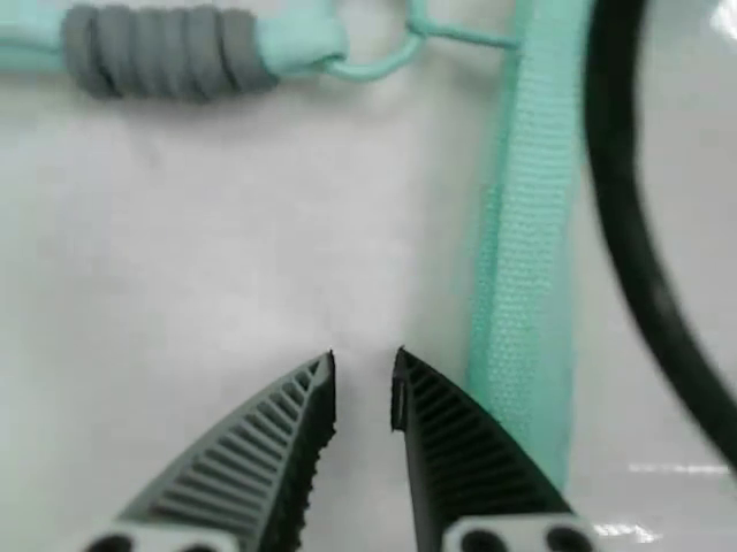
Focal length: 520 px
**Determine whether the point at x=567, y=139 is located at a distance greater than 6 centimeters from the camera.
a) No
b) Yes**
b

